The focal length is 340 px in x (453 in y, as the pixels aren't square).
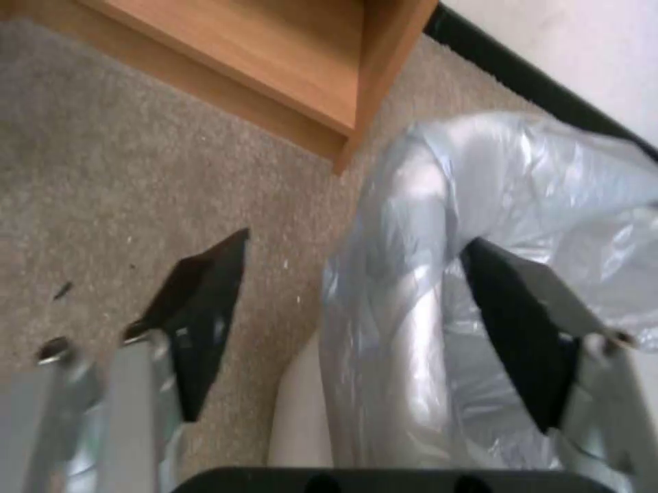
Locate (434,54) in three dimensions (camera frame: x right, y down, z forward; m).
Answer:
(0.201, -0.274, 0.635)

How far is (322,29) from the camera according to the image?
44.6 cm

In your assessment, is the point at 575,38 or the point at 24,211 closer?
the point at 24,211

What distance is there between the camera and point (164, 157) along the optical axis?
379 millimetres

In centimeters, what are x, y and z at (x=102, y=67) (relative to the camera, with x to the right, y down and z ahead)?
(-26.5, -15.7, 38.9)

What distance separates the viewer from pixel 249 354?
356 mm

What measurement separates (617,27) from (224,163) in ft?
2.223

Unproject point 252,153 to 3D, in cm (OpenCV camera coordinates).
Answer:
(-9.6, -8.7, 42.2)

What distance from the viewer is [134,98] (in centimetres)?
38.9

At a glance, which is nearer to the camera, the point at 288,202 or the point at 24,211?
the point at 24,211

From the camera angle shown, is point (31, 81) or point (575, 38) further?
point (575, 38)

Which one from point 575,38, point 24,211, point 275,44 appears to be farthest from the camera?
point 575,38

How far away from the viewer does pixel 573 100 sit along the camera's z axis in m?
0.667

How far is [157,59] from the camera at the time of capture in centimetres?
38.3

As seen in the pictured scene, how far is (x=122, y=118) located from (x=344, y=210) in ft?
0.903

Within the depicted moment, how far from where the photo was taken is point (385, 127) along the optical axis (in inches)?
20.86

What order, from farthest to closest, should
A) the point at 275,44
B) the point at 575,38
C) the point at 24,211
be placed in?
the point at 575,38 → the point at 275,44 → the point at 24,211

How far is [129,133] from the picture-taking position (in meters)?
0.373

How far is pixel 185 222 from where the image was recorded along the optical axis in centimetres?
36.6

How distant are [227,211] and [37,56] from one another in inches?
9.39

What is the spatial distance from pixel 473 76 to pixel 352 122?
1.236ft

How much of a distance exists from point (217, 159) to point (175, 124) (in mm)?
58

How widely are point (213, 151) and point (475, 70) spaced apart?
520mm
